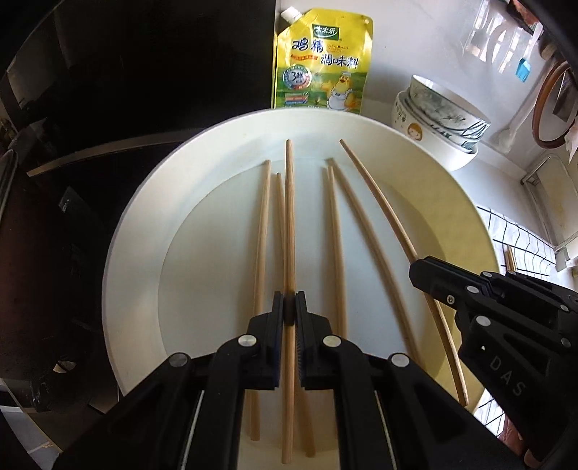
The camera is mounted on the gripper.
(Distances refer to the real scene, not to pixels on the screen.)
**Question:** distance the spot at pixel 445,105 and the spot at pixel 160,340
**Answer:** 13.4 inches.

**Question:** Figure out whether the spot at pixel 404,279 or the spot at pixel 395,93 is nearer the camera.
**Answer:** The spot at pixel 404,279.

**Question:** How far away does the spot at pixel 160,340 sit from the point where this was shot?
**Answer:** 5.2 inches.

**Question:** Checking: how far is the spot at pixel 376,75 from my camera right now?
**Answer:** 9.2 inches.

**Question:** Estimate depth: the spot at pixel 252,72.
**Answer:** 7.2 inches.

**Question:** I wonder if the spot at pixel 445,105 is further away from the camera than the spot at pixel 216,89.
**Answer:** No.

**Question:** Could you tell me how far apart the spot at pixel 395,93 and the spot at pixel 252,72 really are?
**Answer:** 8.7 inches.

